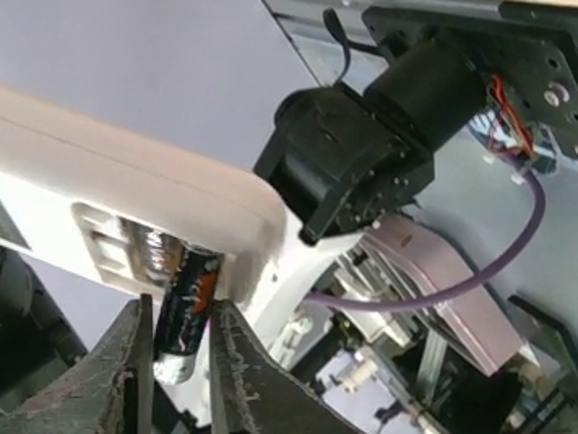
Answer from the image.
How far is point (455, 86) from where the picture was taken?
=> 45.3 centimetres
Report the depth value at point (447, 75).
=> 45.1 centimetres
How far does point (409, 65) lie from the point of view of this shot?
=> 45.7 centimetres
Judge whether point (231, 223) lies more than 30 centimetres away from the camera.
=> No
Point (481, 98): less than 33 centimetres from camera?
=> No
